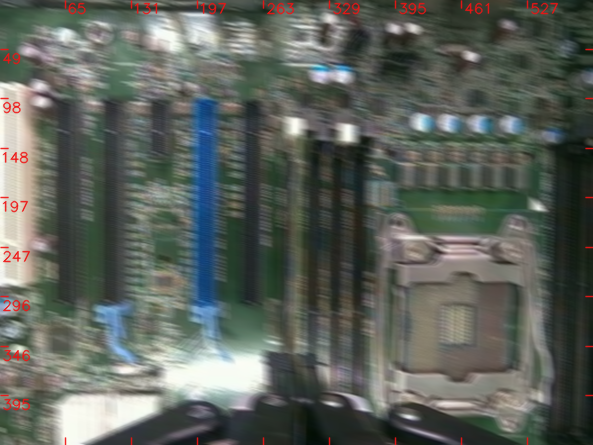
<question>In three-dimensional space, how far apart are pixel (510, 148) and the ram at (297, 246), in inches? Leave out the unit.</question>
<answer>4.3</answer>
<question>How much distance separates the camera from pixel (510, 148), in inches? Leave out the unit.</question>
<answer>8.3</answer>
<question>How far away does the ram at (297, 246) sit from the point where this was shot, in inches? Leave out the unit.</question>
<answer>7.8</answer>
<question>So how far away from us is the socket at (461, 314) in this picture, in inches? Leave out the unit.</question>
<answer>8.1</answer>
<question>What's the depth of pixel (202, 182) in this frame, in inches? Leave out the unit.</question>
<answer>7.7</answer>
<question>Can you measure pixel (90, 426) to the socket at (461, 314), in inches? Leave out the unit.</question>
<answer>6.9</answer>
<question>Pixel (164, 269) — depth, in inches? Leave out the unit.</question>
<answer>7.8</answer>
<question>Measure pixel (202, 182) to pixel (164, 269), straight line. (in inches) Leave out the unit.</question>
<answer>1.7</answer>
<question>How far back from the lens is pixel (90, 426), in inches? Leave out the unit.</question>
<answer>7.4</answer>
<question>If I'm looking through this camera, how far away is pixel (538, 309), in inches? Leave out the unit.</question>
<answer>8.3</answer>
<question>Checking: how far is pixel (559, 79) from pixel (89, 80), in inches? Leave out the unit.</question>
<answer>8.6</answer>
